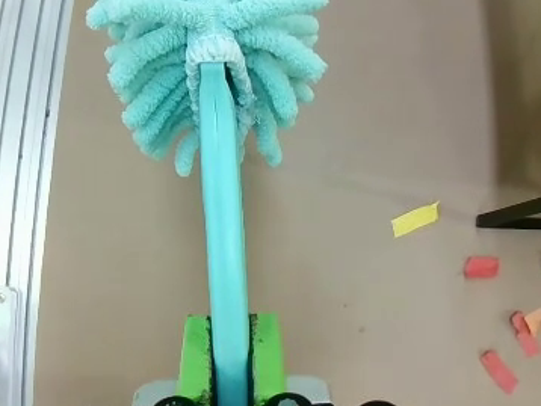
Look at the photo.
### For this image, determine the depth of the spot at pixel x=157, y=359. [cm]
47.3

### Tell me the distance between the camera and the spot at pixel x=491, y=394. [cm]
44.1

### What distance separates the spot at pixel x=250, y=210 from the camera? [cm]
47.6

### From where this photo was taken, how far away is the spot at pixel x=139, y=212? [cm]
48.6

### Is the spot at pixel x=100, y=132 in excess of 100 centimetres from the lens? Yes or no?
No.

